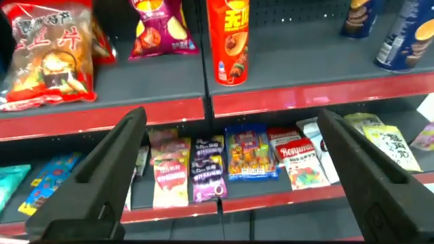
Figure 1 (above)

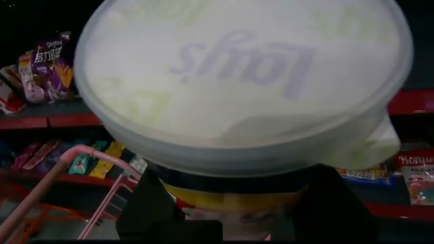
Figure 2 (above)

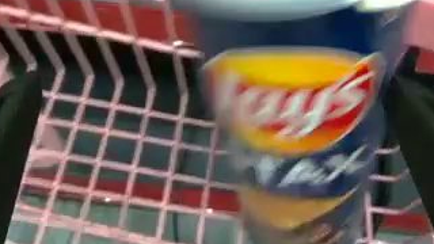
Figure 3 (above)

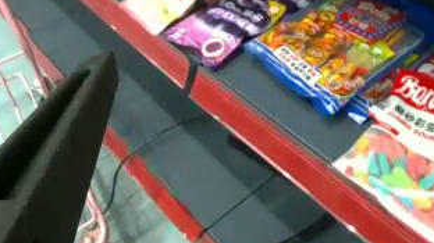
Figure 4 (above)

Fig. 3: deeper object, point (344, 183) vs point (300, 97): point (344, 183)
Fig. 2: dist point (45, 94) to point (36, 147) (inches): 29.7
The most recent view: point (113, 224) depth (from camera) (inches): 42.4
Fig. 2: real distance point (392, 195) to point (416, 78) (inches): 16.4
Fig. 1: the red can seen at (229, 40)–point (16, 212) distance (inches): 33.2
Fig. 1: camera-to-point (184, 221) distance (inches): 40.6
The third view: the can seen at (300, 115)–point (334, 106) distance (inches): 0.4
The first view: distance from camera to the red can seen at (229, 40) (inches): 14.0
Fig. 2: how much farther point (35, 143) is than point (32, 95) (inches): 20.9
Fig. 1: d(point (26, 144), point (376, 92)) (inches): 44.0
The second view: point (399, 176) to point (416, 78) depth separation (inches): 11.2
